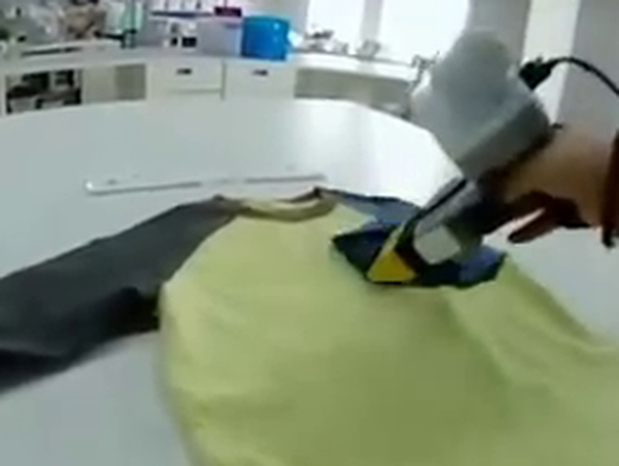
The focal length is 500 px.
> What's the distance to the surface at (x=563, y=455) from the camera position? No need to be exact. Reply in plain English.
Looking through the camera, the surface at (x=563, y=455) is about 24 cm away.
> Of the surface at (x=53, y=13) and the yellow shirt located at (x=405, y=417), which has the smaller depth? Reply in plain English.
Of the surface at (x=53, y=13) and the yellow shirt located at (x=405, y=417), nearest the camera position is the yellow shirt located at (x=405, y=417).
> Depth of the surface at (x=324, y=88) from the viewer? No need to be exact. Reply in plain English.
The distance from the camera to the surface at (x=324, y=88) is 315 cm.
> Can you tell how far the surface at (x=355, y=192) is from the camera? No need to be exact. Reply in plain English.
The surface at (x=355, y=192) has a depth from the camera of 58 cm.
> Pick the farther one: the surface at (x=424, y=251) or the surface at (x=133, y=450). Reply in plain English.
In terms of distance to the camera, between the surface at (x=424, y=251) and the surface at (x=133, y=450) the larger belongs to the surface at (x=424, y=251).
